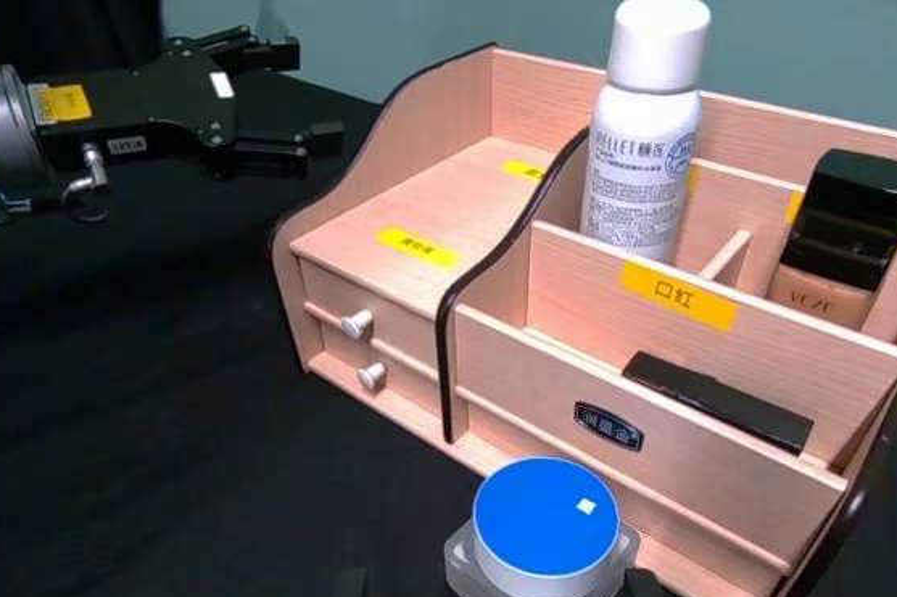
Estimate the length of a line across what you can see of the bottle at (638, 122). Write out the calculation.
Actual size ≈ 4.1 cm
Opposite edges: (592, 114), (694, 133)
Apparent size = √((694 - 592)² + (133 - 114)²) = 104 px
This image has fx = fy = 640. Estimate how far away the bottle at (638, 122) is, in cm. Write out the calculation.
Distance from the camera = focal length · actual size / apparent size = 640 · 4.1 / 104 = 25.2 cm
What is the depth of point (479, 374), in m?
0.288
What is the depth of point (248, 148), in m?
0.338
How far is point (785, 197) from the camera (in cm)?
27.3
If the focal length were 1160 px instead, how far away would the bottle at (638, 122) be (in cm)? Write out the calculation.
Distance from the camera = focal length · actual size / apparent size = 1160 · 4.1 / 104 = 45.7 cm
